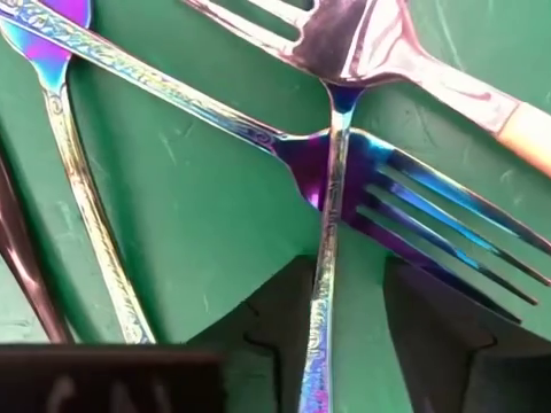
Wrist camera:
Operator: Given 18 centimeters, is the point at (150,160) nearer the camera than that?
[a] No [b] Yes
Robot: [b]
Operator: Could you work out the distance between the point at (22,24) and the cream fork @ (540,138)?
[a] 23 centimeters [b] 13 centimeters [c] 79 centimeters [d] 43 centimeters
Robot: [b]
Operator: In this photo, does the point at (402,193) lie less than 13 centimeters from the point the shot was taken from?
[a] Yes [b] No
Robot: [a]
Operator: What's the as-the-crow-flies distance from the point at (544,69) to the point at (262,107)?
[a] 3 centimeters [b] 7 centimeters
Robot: [b]
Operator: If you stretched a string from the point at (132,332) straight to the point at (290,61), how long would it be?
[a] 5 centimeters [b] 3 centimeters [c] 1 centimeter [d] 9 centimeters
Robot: [d]
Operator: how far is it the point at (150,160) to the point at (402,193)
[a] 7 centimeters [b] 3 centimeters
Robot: [a]
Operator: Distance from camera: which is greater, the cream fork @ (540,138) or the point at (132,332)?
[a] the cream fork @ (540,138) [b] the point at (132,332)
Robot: [b]
